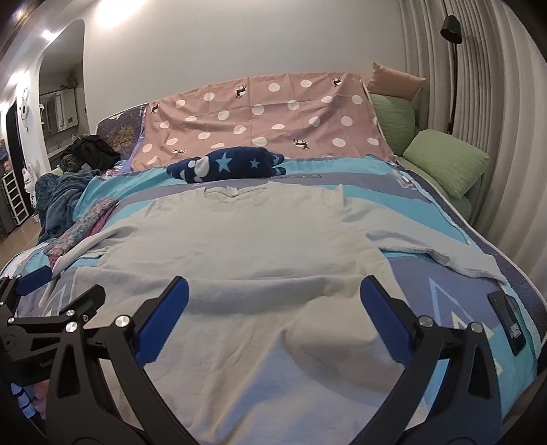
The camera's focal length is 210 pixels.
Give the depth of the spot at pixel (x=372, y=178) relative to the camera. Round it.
The camera is 58 centimetres from the spot at pixel (x=372, y=178).
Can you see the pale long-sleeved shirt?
Yes
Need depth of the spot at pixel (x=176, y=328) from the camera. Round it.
The depth is 19 centimetres.
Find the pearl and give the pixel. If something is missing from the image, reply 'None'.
None
